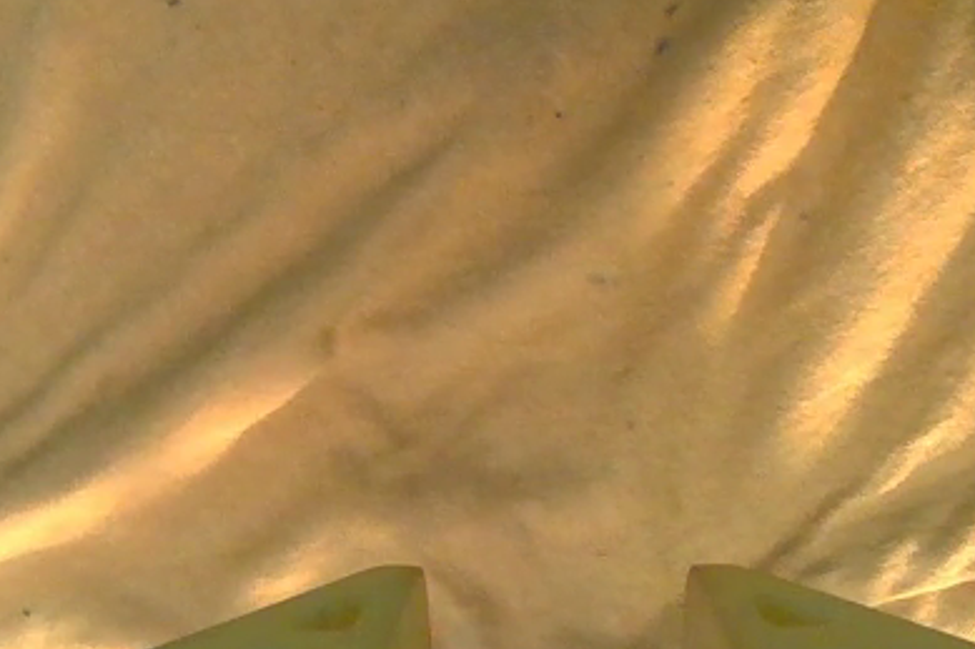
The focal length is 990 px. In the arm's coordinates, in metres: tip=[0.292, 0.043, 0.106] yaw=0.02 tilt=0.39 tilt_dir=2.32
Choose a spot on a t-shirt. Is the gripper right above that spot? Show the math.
T-shirt: pixel (537, 194)
Where the gripper would land: (688, 352)
Gap right in the picture ≈ -0.029 m
Gap up in the picture ≈ 0.030 m
Picture right, in the arm's axes = (cos(yaw), sin(yaw)) = (cos(0.02), sin(0.02)) = (1.000, 0.020)
Picture up, in the arm's axes = (-sin(yaw), cos(yaw)) = (-0.020, 1.000)
Move = gap right × picture right + gap up × picture up = -0.029 × (1.000, 0.020) + 0.030 × (-0.020, 1.000) = (-0.030, 0.029) m
Target = tip + move = (0.292, 0.043) + (-0.030, 0.029) = (0.262, 0.072) m
Length of the move = √((-0.030)² + 0.029²) = 0.042 m
Lined up (within 0.02 m)? 0.042 ≥ 0.02, so no
